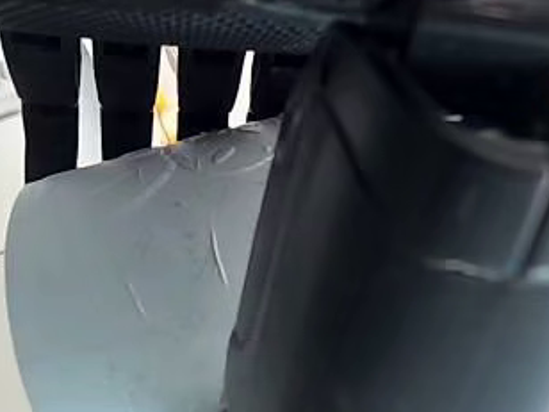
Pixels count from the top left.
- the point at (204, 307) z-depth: 3.8 inches
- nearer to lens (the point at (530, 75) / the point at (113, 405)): the point at (530, 75)
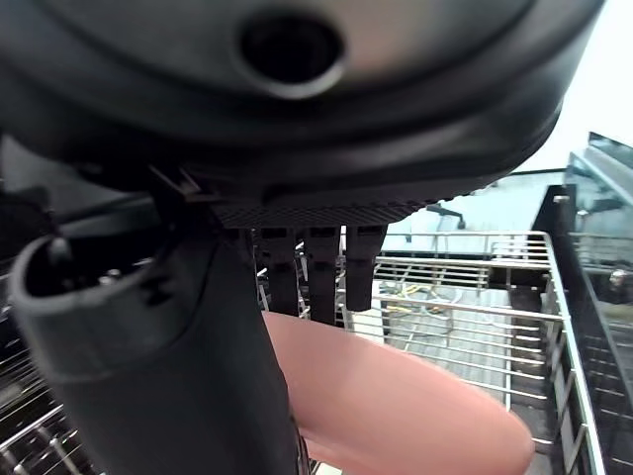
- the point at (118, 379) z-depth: 1.7 inches
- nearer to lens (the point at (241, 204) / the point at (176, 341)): the point at (176, 341)
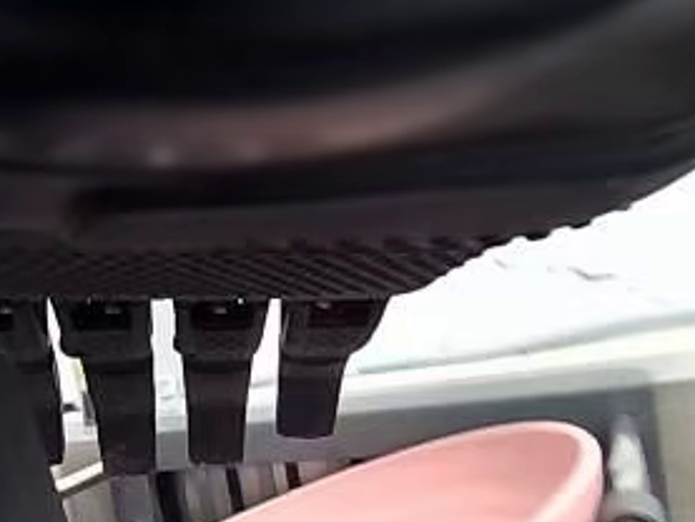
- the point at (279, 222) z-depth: 2.7 inches
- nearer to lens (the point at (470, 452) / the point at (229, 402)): the point at (229, 402)
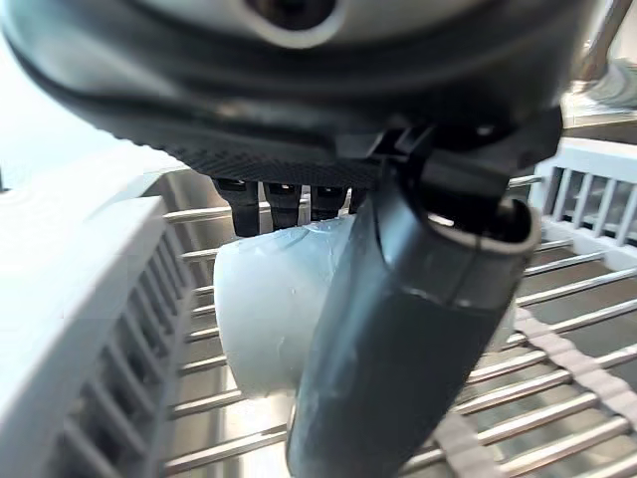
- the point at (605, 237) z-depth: 9.0 inches
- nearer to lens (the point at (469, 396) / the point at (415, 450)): the point at (415, 450)
